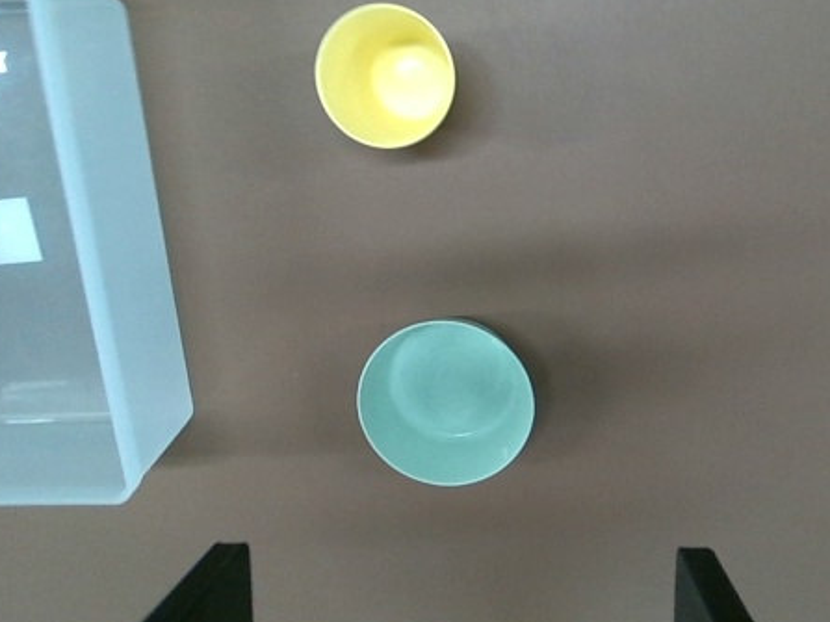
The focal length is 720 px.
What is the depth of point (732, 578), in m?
0.561
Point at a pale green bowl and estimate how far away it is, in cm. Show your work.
Position in the image: (446, 400)
Edge pixels: (357, 402), (533, 402)
Size in pixels = 533 - 357 = 176 px
Real size ~ 12.3 cm
Distance from the camera = focal length * real size / size in pixels = 720 * 12.3 / 176 = 50.3 cm
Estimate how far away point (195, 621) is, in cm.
12.3
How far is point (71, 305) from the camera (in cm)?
52.5
